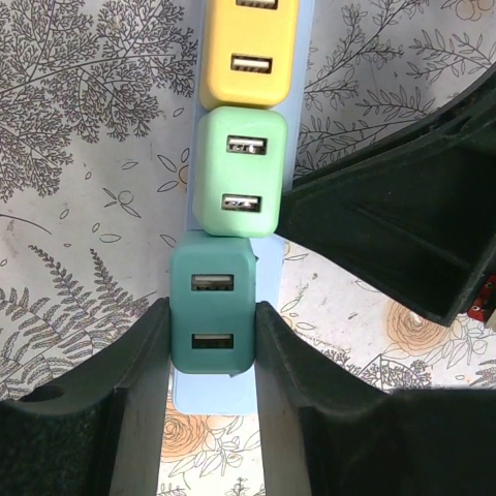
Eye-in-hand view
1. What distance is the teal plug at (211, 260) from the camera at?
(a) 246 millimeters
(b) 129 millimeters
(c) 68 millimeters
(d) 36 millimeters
(b) 129 millimeters
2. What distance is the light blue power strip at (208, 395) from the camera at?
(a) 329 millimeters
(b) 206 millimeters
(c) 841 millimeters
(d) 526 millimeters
(b) 206 millimeters
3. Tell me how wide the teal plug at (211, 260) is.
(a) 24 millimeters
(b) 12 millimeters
(a) 24 millimeters
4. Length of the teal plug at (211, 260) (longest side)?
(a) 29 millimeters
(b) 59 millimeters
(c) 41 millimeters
(c) 41 millimeters
